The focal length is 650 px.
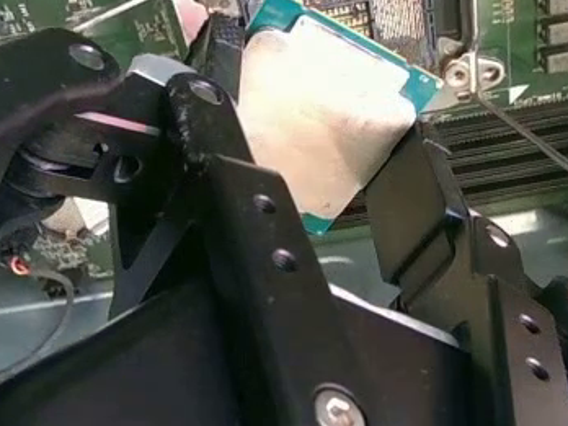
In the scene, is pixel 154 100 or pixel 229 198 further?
pixel 154 100

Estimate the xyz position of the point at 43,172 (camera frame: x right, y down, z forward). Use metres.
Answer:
(-0.036, -0.006, 0.097)

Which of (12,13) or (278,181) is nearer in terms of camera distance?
(278,181)

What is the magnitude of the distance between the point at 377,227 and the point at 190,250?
0.207 feet

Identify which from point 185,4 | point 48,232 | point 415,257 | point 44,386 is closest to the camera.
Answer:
point 44,386

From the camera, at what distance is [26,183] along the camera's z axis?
97mm

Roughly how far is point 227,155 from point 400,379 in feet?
0.129

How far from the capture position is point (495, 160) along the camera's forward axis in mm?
236

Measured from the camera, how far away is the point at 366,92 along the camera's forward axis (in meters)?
0.140

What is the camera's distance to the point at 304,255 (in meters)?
0.082

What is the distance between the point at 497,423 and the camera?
7.7 centimetres

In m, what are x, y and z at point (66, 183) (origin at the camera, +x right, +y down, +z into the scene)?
(-0.034, -0.005, 0.100)

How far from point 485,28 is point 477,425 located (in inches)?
6.17

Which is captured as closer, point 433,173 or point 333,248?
point 433,173

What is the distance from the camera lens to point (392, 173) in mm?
147

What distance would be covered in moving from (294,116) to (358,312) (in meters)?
0.063

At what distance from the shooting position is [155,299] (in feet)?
0.251

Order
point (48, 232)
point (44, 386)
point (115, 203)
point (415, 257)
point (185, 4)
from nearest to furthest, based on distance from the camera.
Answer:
point (44, 386), point (115, 203), point (415, 257), point (185, 4), point (48, 232)

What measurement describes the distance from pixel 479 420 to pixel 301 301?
0.087 feet

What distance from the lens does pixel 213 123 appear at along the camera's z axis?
104mm

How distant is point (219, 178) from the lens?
8.7 centimetres

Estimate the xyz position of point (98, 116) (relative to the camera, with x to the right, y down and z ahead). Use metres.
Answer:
(-0.029, -0.015, 0.100)

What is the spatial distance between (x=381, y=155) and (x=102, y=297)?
15.8 centimetres
